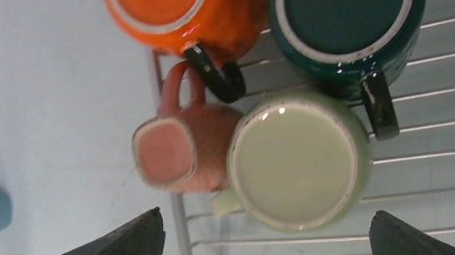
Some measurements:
**Told to pick the object farther left in the photo, which should the robot choose: the orange cup at pixel x=197, y=18 or the pale green cup at pixel x=299, y=149?**
the orange cup

**To push the pale green cup at pixel x=299, y=149 closer to the pink mug at pixel x=182, y=139, which way in the camera image should the gripper shove it, left or right?**
left

**Once the picture is rotated 180 degrees, which would have the larger top-origin y pixel value, the green mug at pixel x=343, y=21 or the pink mug at pixel x=182, y=139?**
the green mug

**If I drag the green mug at pixel x=343, y=21 straight toward the pink mug at pixel x=182, y=139, which way does it move in the image, right or left?**
left

**Seen from the camera, does reaching the orange cup at pixel x=197, y=18 from its left put the hand between the green mug at pixel x=343, y=21 and the orange cup at pixel x=197, y=18?**
no

**Cropping slivers off the image's upper edge, which object is lost sooner, the orange cup at pixel x=197, y=18 or the pink mug at pixel x=182, y=139?**
the orange cup

